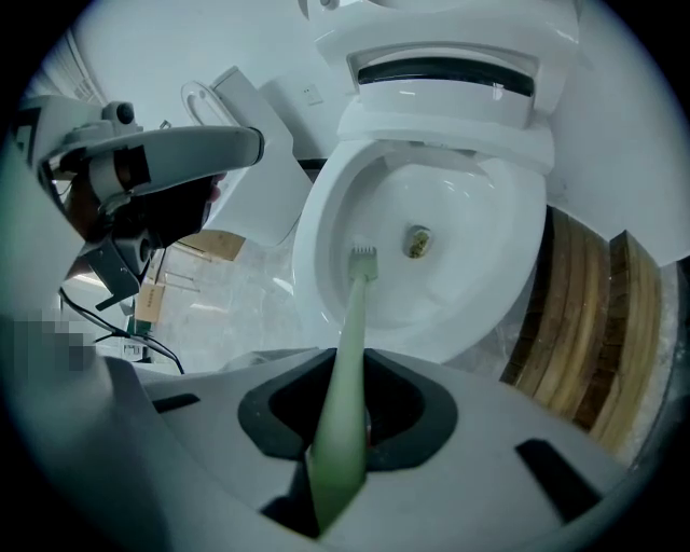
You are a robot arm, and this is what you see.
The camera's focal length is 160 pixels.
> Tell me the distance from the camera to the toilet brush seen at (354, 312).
approx. 0.127 m
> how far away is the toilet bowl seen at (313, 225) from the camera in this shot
approx. 0.270 m
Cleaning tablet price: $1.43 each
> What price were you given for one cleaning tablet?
One cleaning tablet costs $1.43.
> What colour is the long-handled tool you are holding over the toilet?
The long-handled tool is pale green.
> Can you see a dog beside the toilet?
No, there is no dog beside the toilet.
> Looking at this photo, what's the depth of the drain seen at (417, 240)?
approx. 0.472 m
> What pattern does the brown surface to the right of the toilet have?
Wood-like planks or stripes
